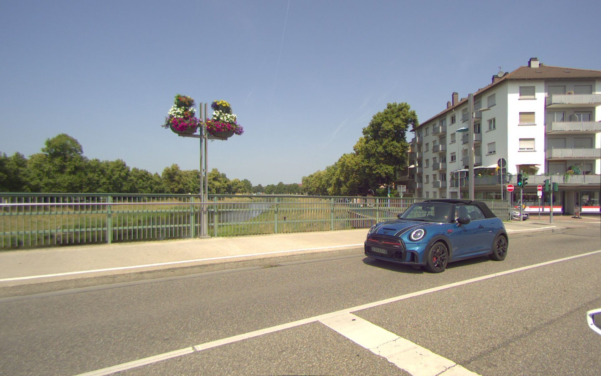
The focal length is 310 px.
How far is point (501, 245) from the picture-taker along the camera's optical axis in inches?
300

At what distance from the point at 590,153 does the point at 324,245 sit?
4029 cm

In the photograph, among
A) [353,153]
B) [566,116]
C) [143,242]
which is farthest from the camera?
[353,153]

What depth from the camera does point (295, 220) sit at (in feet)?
36.9

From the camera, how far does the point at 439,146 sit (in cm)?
4973

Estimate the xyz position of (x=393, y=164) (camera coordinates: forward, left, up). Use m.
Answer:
(53.44, -15.72, 4.32)

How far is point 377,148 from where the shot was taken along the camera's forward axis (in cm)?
5284

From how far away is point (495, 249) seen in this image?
7570mm

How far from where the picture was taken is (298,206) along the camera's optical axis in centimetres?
1129

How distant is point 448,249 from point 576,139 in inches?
1595

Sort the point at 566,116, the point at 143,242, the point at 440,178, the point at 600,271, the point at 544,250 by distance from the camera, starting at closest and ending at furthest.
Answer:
the point at 600,271, the point at 143,242, the point at 544,250, the point at 566,116, the point at 440,178

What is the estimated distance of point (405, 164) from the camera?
67210 mm

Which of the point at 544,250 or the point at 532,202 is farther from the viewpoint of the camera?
the point at 532,202

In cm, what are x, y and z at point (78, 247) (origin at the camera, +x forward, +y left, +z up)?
(723, 527, -129)

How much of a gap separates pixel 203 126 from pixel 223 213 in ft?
8.69

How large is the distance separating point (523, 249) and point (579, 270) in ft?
9.06

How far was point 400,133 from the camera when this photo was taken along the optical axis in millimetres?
54927

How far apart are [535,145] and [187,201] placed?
3992 centimetres

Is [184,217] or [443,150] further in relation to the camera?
[443,150]

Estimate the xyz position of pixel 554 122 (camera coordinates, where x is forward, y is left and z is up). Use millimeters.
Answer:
(33884, -27675, 7100)

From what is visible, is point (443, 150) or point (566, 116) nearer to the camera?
point (566, 116)

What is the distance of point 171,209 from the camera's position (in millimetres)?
8949

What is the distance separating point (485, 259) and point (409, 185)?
192 ft
